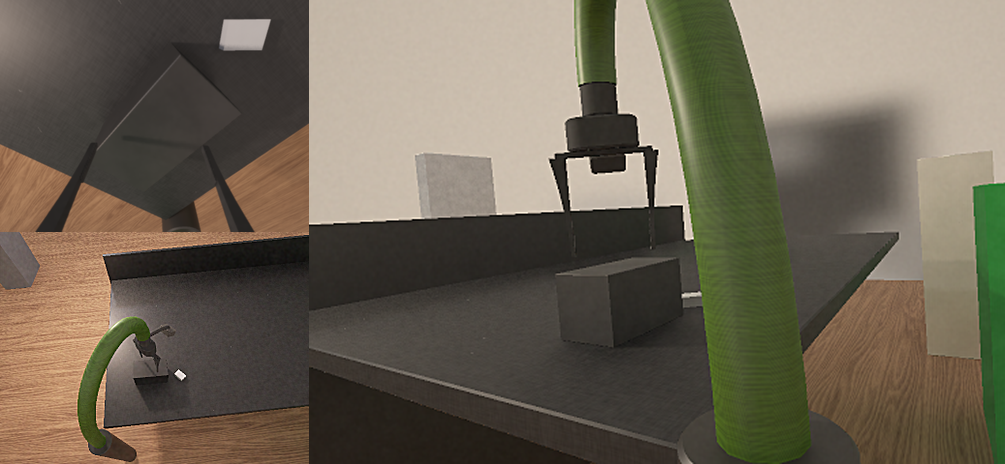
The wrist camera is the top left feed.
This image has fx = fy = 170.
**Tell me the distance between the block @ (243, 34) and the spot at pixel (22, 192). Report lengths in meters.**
Looks like 1.884m.

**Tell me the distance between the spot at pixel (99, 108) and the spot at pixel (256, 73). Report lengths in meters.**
Looks like 0.216m.

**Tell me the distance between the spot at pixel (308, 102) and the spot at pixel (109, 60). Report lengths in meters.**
Looks like 0.280m.

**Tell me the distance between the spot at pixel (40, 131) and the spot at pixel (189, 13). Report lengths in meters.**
Looks like 0.262m.

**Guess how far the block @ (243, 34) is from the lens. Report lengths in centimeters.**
18.2cm from the camera.

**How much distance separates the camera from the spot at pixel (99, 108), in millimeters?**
240mm, roughly.

